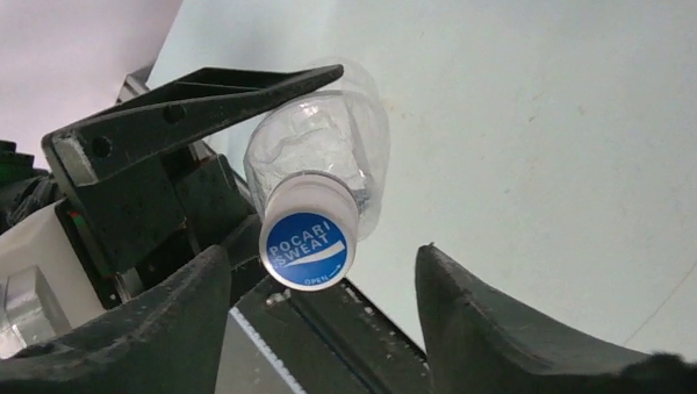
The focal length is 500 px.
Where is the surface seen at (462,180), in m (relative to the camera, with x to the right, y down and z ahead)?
(0.100, -0.014, 0.447)

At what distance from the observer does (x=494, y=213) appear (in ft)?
1.41

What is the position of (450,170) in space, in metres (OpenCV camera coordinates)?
(0.090, -0.024, 0.454)

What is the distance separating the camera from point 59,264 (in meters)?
0.18

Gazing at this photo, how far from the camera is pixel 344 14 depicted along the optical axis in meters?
0.54

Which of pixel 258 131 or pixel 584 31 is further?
pixel 584 31

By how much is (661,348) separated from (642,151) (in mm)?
139

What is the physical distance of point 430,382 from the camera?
44.4 centimetres

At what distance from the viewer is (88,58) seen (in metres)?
0.70

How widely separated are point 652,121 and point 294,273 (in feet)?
1.09

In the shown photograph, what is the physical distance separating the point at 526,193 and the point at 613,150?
0.231ft

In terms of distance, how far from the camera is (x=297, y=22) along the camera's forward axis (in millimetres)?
574

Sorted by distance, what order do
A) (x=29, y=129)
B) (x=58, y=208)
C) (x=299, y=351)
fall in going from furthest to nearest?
1. (x=29, y=129)
2. (x=299, y=351)
3. (x=58, y=208)

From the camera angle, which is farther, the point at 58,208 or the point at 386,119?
the point at 386,119

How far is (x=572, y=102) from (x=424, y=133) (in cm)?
12.7

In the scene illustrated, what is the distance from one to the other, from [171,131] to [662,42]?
0.36 metres

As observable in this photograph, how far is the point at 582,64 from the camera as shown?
0.40m

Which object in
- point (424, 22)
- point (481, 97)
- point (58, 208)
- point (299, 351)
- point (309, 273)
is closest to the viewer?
point (309, 273)

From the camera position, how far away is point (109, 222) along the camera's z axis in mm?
195

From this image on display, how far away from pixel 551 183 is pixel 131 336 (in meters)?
0.38

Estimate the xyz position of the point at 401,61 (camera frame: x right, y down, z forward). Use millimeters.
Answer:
(51, -133, 492)

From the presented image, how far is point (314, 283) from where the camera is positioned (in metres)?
0.15

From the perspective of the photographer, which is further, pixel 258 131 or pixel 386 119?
pixel 386 119
